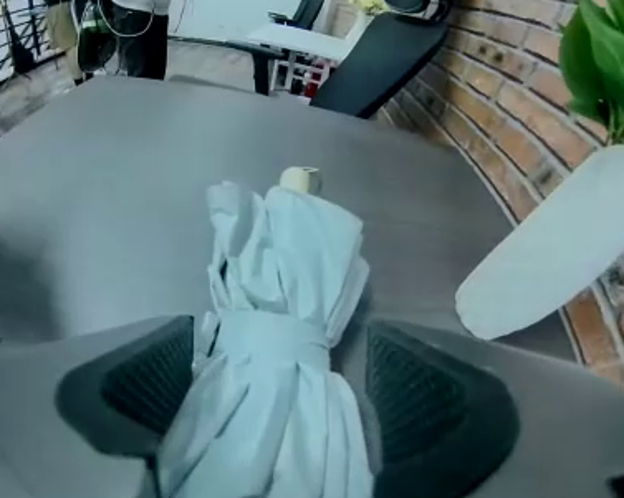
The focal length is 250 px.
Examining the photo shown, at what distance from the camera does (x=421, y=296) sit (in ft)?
0.804

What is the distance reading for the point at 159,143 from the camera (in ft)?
0.910

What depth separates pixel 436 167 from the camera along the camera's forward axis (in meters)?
0.420

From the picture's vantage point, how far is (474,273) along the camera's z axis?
0.239 metres

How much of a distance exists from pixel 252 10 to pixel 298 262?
416.4 centimetres

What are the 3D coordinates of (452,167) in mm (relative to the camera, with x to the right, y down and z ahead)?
(275, -145, 442)

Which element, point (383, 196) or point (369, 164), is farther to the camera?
point (369, 164)

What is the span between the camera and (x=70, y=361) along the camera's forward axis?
0.042 metres

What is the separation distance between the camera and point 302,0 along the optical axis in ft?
8.027

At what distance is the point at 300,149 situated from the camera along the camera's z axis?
1.133ft

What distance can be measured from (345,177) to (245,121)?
0.621ft

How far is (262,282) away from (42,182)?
1.010 ft

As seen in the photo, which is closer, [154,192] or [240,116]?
[154,192]

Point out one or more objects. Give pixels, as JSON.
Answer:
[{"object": "umbrella", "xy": [272, 411]}]

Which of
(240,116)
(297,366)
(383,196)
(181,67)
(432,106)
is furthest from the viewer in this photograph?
(181,67)

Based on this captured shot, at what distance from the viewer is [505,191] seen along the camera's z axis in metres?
0.405

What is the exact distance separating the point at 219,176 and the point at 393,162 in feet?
0.907

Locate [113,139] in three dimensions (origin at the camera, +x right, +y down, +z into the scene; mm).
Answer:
(-273, -142, 257)
